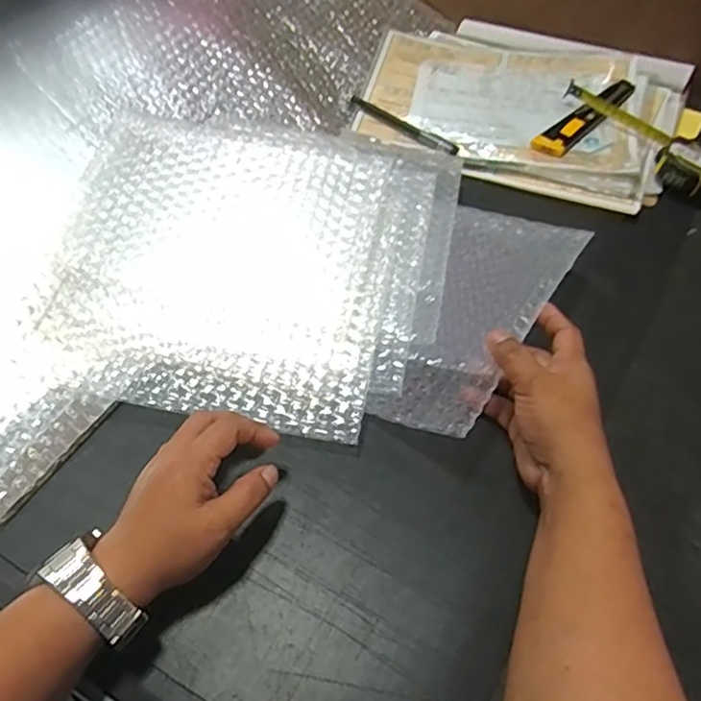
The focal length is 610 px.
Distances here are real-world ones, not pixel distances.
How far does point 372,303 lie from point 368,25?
455mm

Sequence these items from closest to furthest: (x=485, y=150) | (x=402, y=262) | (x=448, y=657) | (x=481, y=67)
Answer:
(x=448, y=657) < (x=402, y=262) < (x=485, y=150) < (x=481, y=67)

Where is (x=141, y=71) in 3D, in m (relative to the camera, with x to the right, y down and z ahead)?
(-0.209, -0.279, 0.610)

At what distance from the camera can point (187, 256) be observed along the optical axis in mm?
488

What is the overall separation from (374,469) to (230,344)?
0.462 feet

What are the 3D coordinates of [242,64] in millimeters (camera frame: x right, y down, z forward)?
(-115, -305, 651)

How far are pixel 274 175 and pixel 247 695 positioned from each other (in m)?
0.388

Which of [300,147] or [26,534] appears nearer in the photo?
[26,534]

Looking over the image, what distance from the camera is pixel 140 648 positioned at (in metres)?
0.355

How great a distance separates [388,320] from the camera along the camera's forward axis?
47.5cm

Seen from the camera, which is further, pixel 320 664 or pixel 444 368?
pixel 444 368

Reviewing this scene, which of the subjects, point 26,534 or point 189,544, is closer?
point 189,544

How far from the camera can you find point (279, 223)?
499mm

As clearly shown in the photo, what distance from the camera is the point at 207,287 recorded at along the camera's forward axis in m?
0.476

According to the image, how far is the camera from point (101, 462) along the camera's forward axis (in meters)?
0.430

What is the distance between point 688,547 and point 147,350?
393mm

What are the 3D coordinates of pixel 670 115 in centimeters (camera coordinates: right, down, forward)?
(35.3, -25.9, 67.2)

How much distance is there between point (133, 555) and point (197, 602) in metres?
0.061

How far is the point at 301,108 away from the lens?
25.57 inches

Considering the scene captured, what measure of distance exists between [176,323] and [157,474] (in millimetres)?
140

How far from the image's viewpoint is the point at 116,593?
12.95 inches

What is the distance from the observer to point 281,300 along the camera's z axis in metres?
0.472

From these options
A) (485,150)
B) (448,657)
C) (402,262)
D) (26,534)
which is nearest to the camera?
(448,657)
